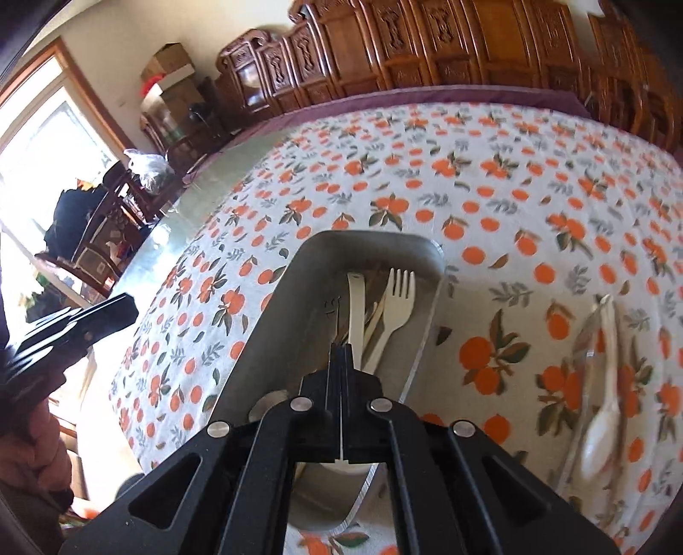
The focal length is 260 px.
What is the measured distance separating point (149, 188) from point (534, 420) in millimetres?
2015

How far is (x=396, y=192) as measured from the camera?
0.304m

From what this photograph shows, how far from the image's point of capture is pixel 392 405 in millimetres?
79

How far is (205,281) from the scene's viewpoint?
0.354 m

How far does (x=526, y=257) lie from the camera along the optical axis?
193mm

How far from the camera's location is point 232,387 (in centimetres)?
17.3

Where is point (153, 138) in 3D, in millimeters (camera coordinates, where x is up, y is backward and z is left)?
(1099, -1330, 1366)

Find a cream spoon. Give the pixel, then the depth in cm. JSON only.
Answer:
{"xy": [355, 308], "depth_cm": 20.9}

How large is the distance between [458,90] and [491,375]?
3.413 ft

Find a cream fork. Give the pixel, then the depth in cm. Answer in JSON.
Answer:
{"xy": [395, 305], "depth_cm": 20.9}

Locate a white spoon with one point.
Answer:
(602, 423)

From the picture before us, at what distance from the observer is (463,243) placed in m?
0.228

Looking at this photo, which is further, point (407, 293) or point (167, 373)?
point (167, 373)

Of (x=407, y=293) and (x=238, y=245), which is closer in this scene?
(x=407, y=293)

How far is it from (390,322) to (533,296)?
12.4 centimetres

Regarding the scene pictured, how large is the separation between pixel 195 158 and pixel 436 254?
1791mm

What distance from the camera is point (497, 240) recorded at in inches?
8.46

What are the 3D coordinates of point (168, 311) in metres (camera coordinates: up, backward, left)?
(-0.036, -0.357, 0.276)

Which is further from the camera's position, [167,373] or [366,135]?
[366,135]

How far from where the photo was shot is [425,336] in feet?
0.466

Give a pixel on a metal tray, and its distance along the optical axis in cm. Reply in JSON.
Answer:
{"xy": [273, 308], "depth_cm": 20.3}
